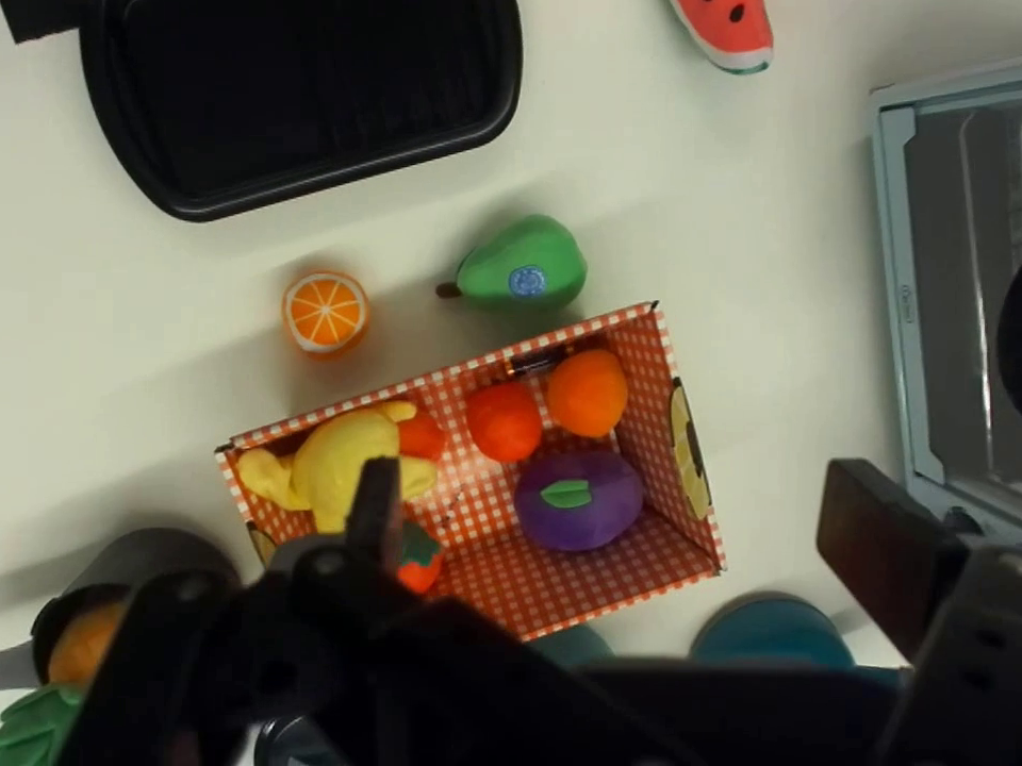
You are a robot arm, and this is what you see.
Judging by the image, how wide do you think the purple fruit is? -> 8.3 cm.
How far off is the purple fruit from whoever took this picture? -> 49.6 cm.
